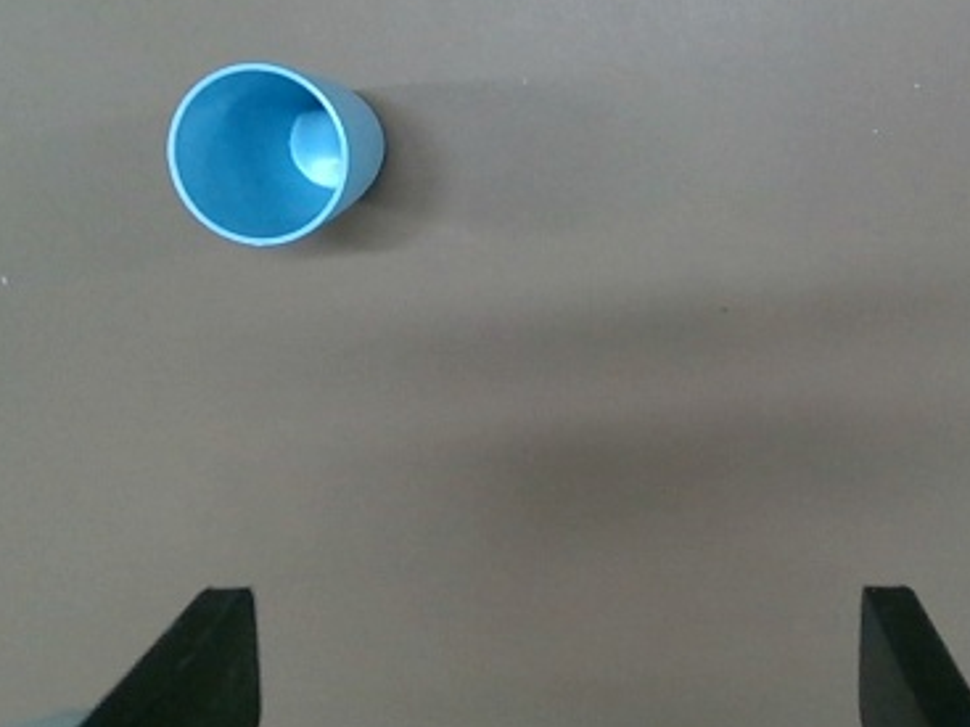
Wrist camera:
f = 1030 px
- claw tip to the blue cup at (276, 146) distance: 40.8 cm
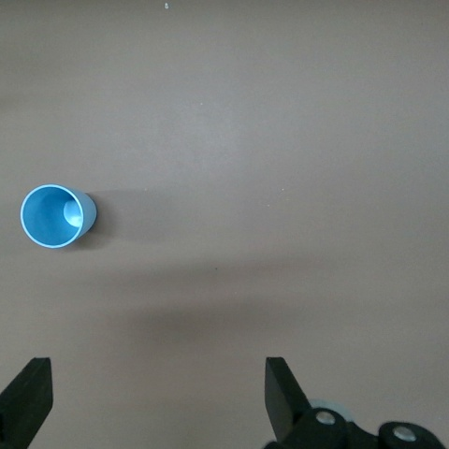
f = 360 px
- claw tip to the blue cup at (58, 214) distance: 40.9 cm
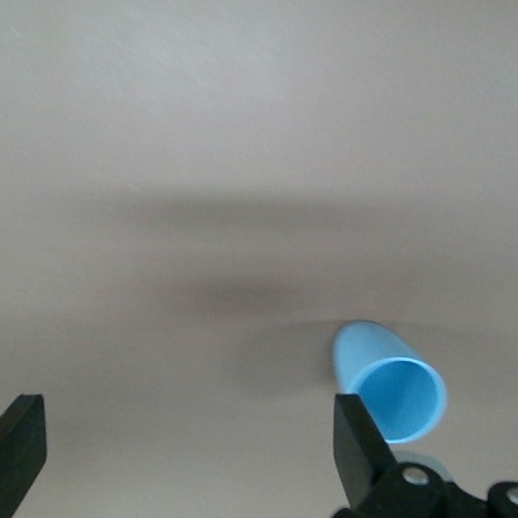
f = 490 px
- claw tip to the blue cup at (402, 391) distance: 36.3 cm
